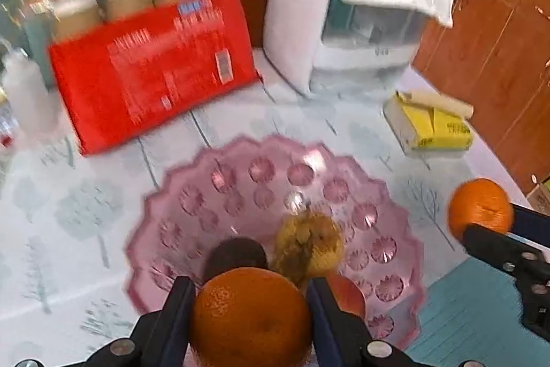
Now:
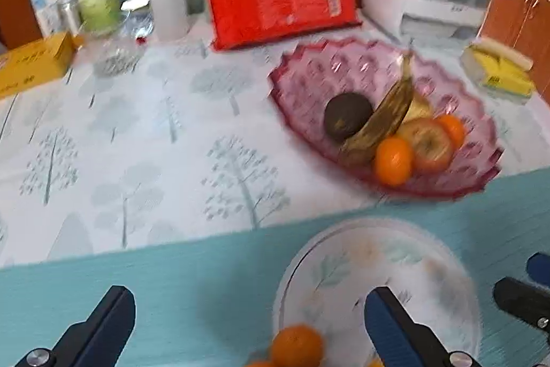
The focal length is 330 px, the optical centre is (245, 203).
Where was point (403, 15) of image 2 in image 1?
[313, 68]
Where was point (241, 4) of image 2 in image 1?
[101, 98]
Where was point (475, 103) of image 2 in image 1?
[400, 213]
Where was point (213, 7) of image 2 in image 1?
[70, 103]
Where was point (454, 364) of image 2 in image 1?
on the gripper
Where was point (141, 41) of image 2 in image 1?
[7, 142]
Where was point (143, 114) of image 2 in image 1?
[13, 268]
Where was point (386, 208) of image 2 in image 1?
out of view
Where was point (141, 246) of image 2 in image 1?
out of view
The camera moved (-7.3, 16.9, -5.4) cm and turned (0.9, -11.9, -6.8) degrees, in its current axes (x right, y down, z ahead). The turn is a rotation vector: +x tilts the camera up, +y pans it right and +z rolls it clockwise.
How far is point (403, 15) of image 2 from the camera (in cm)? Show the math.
Same point in image 1: (313, 68)
Lens distortion: too large to triangulate
Depth: about 47.8 cm
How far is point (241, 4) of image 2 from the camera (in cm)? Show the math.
Same point in image 1: (101, 98)
Lens distortion: too large to triangulate
Depth: about 43.6 cm
